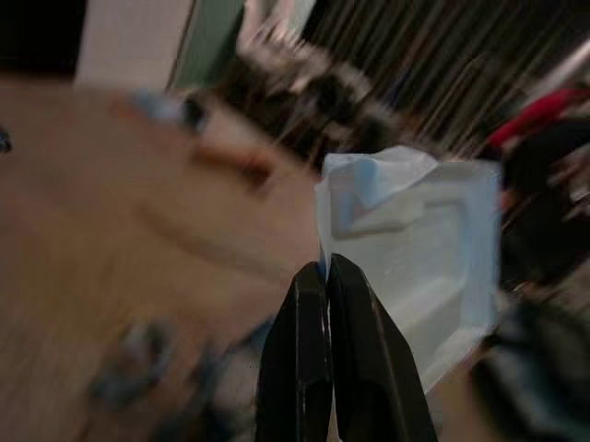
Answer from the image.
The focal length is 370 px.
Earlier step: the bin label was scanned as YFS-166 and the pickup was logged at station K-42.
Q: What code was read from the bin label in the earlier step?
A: YFS-166
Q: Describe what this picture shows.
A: A dark two-fingered gripper holds a pale, thin, translucent item with bluish edges above a blurry brown floor with scattered objects and clutter in the background.
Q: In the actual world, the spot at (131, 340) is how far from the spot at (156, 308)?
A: 3.6 cm
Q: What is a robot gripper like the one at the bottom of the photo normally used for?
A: It is used for grasping, holding and moving objects.
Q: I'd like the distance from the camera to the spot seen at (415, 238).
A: 15.3 cm
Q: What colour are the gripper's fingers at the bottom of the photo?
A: Black
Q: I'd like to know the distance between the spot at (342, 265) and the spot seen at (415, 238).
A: 6.6 cm
